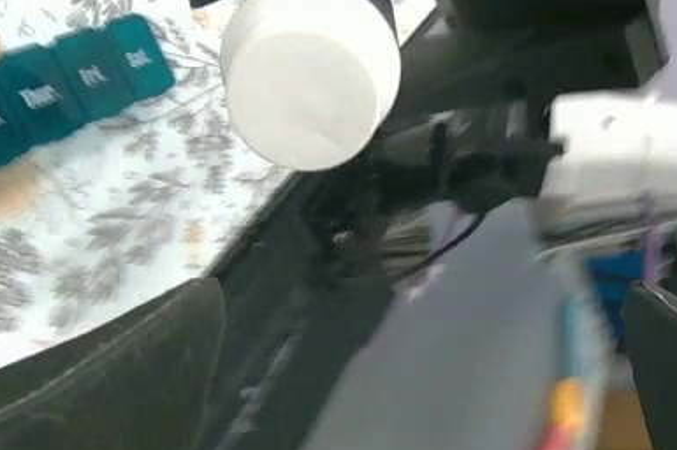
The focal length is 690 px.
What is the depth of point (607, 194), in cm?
47.4
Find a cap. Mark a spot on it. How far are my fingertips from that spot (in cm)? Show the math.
Where the fingertips would meet: pixel (423, 297), depth ≈ 14.9 cm
Cap: pixel (312, 74), depth ≈ 16.9 cm
Forward = object depth - fingertip depth = 16.9 - 14.9 = 2.0 cm
Right of the fingertips ≈ -2.7 cm
Down from the fingertips ≈ -5.2 cm
Straight-line distance = √(forward² + right² + down²) = √(2.0² + (-2.7)² + (-5.2)²) = 6.2 cm
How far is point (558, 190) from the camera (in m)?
0.472
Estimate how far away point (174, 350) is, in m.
0.122
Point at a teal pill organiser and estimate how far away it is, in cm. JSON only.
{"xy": [30, 102], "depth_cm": 28.1}
